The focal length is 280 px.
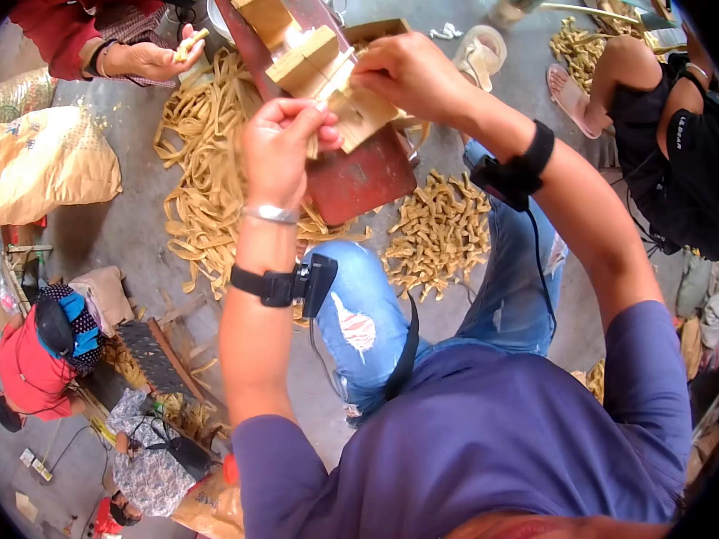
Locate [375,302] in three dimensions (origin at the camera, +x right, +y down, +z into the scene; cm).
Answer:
(2.0, 4.2, 35.1)

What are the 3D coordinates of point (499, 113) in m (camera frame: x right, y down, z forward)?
(0.113, -0.123, 0.173)

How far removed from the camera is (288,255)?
0.872 ft

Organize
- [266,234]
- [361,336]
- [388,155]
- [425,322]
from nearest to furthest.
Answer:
[266,234] < [388,155] < [361,336] < [425,322]

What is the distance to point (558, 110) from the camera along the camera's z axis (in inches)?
22.87

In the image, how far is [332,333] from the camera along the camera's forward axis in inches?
14.20

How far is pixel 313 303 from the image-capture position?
0.299 meters

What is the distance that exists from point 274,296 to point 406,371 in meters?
0.255

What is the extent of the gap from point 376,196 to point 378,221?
45.5 cm

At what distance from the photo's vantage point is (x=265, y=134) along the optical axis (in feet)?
0.722

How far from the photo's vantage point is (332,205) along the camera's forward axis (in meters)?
0.312

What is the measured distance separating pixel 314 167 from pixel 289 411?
0.279m

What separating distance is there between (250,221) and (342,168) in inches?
4.85

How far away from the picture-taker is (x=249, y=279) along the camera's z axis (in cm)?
24.6

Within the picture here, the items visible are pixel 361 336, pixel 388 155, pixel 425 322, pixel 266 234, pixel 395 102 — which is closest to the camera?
pixel 395 102

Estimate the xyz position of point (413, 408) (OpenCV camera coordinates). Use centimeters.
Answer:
(5.3, 13.3, 23.8)

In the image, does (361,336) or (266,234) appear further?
(361,336)

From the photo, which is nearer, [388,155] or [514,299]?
[388,155]

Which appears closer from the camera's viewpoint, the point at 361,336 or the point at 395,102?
the point at 395,102

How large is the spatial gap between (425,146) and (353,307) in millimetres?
530

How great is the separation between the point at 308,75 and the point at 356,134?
0.085 m

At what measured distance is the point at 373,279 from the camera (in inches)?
13.82

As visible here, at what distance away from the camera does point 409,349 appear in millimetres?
425
